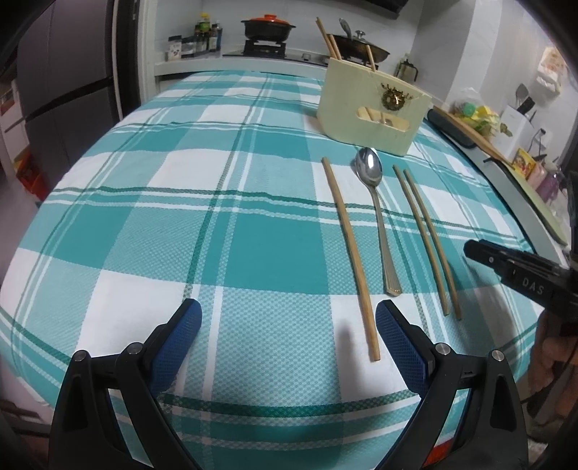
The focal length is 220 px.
Which one is closer up, the single wooden chopstick at (x=349, y=246) or the cream utensil holder at (x=371, y=108)? Answer in a sentence. -> Measured from the camera, the closer of the single wooden chopstick at (x=349, y=246) and the cream utensil holder at (x=371, y=108) is the single wooden chopstick.
Can you tell how far pixel (x=119, y=196) is from the camera? (in cm) Answer in a sentence. -> From where the picture was taken, pixel (x=119, y=196) is about 17.7cm away.
Pick the farther one: pixel (x=389, y=141) or the metal spoon at (x=376, y=201). Answer in a sentence. -> Measured from the camera, the farther of pixel (x=389, y=141) and the metal spoon at (x=376, y=201) is pixel (x=389, y=141).
